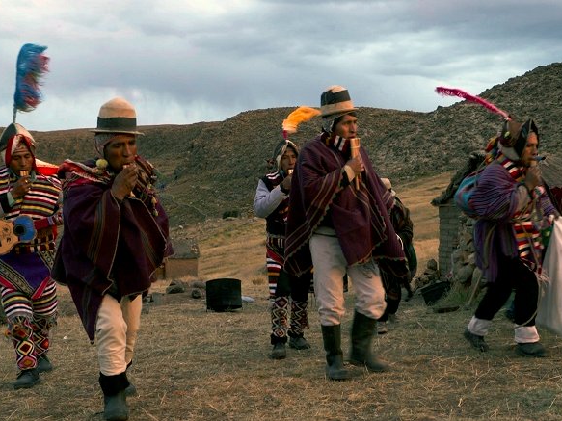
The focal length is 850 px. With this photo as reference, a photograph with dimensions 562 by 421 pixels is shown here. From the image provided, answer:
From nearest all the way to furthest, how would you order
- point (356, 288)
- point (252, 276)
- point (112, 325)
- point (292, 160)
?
point (112, 325) < point (356, 288) < point (292, 160) < point (252, 276)

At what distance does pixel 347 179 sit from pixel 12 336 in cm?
298

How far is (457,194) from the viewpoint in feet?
22.9

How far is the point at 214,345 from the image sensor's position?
27.6 feet

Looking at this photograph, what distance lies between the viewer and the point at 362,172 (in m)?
6.31

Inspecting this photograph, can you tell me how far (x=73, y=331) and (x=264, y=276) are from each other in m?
11.9

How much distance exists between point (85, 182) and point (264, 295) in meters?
10.9

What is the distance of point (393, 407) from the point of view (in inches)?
213

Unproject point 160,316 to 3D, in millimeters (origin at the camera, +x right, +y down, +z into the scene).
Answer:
(-1743, 1534, 12349)

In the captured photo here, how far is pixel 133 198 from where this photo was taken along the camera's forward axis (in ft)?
18.2

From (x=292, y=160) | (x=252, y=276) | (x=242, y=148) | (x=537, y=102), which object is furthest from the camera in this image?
(x=242, y=148)

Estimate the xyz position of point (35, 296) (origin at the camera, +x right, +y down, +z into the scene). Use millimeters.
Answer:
(-1991, 695, 6925)

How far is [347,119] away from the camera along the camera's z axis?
248 inches

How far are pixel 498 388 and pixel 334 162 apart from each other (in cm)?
196

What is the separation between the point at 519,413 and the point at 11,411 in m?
3.39

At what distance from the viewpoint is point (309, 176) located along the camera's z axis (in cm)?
617

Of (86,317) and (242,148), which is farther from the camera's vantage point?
(242,148)

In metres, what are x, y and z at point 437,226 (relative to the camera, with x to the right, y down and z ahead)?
(4.93, 0.52, 26.87)

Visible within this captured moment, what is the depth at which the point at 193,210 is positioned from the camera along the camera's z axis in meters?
53.6

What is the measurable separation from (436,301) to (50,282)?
6607 mm

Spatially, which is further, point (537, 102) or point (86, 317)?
point (537, 102)

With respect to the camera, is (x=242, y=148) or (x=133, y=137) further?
(x=242, y=148)

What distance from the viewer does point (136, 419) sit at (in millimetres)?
5495
